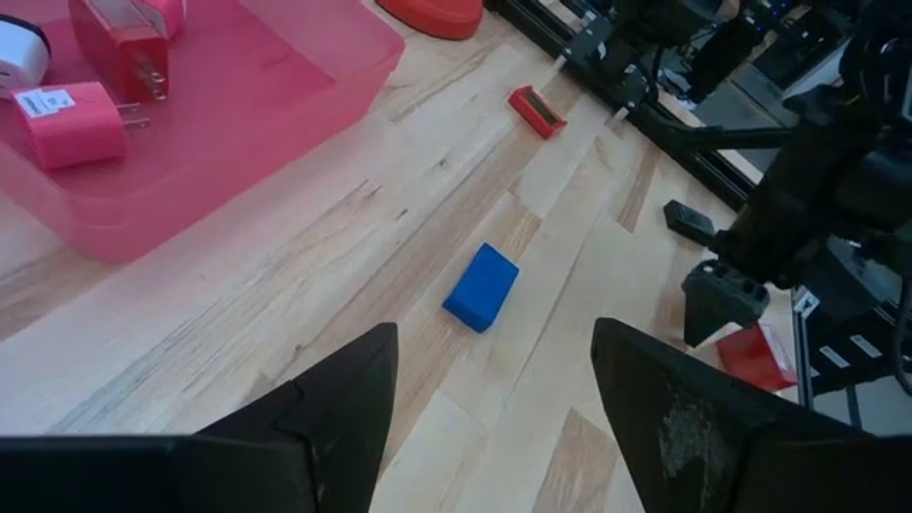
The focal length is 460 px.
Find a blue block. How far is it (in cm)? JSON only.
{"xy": [473, 304], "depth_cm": 32.0}
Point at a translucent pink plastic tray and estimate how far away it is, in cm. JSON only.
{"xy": [282, 63], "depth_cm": 38.1}
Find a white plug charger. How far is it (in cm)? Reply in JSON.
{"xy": [23, 40], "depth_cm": 25.1}
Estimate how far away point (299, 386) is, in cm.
7.2
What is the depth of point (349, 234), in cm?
32.3
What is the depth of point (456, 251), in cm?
36.2
